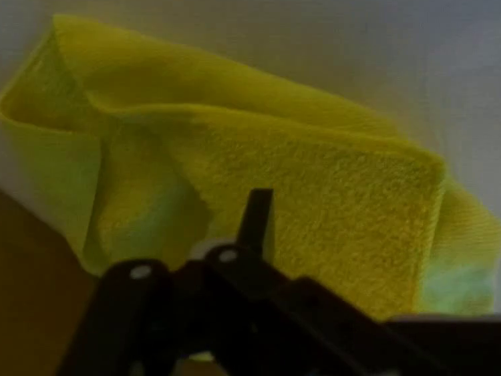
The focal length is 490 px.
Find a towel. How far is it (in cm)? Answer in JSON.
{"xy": [346, 209], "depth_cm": 21.1}
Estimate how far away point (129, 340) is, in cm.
8.7
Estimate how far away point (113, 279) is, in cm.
10.4
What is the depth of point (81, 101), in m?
0.259
